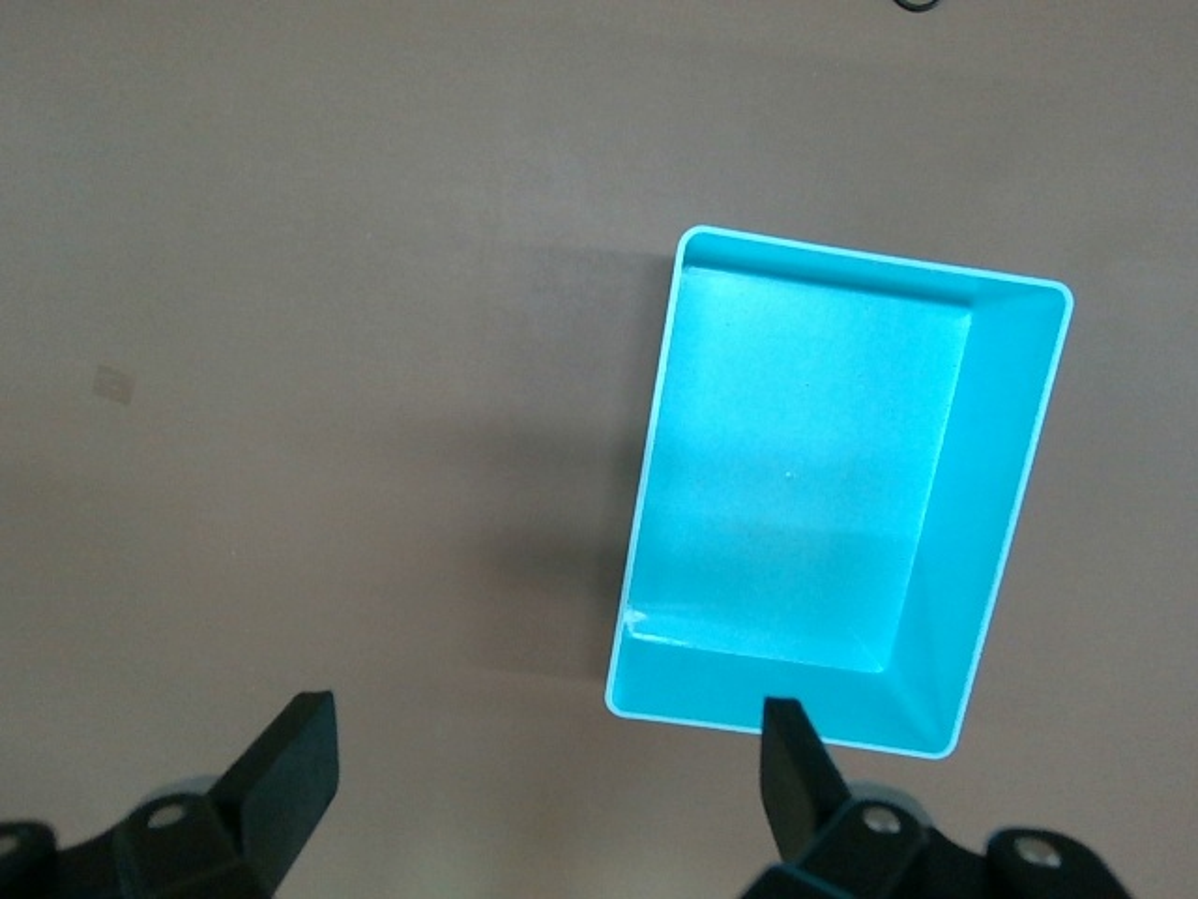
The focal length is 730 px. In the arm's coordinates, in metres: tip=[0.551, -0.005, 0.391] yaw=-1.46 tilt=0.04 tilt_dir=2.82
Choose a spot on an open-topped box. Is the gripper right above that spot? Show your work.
Open-topped box: at (1002, 487)
Where the gripper would land: (593, 449)
Error right in the picture ≈ 0.267 m
Error up in the picture ≈ -0.016 m
Picture right, in the arm's axes = (cos(yaw), sin(yaw)) = (cos(-1.46), sin(-1.46)) = (0.111, -0.994)
Picture up, in the arm's axes = (-sin(yaw), cos(yaw)) = (0.994, 0.111)
Move = error right * picture right + error up * picture up = 0.267 * (0.111, -0.994) + (-0.016) * (0.994, 0.111) = (0.014, -0.267) m
Target = tip + move = (0.551, -0.005) + (0.014, -0.267) = (0.565, -0.272) m
Length of the move = sqrt(0.014^2 + (-0.267)^2) = 0.267 m
Lined up (within 0.02 m)? 0.267 >= 0.02, so no
